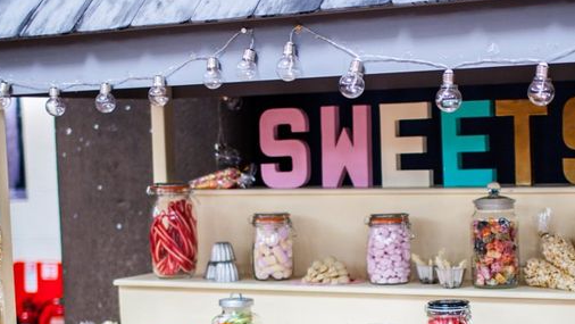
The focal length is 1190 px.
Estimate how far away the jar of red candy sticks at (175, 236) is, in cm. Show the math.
Endpoints: (170, 183), (172, 277)
Physical size ≈ 29.0 cm
Size in the image = √((172 − 170)² + (277 − 183)²) = 94 px
Depth = focal length × physical size ÷ size in the image = 1190 × 29.0 ÷ 94 = 367.1 cm
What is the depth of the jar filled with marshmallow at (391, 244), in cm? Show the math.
Endpoints: (388, 213), (388, 285)
Physical size ≈ 19.9 cm
Size in the image = 285 − 213 = 72 px
Depth = focal length × physical size ÷ size in the image = 1190 × 19.9 ÷ 72 = 328.9 cm
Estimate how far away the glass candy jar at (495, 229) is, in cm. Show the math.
Endpoints: (493, 183), (496, 288)
Physical size ≈ 27.9 cm
Size in the image = √((496 − 493)² + (288 − 183)²) = 105 px
Depth = focal length × physical size ÷ size in the image = 1190 × 27.9 ÷ 105 = 316.2 cm
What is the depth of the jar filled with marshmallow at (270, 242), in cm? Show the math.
Endpoints: (272, 213), (274, 280)
Physical size ≈ 19.8 cm
Size in the image = √((274 − 272)² + (280 − 213)²) = 67 px
Depth = focal length × physical size ÷ size in the image = 1190 × 19.8 ÷ 67 = 351.7 cm
